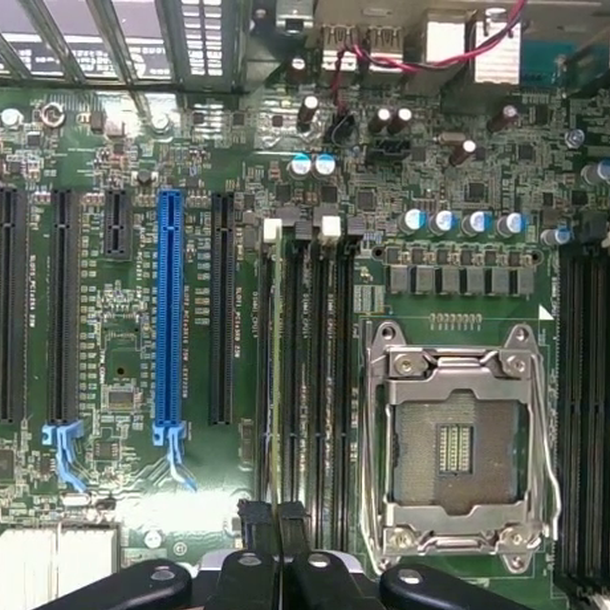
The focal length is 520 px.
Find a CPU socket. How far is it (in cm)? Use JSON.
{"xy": [458, 480], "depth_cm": 21.1}
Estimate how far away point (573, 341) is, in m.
0.215
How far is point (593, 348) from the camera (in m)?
0.215
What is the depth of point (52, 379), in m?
0.202
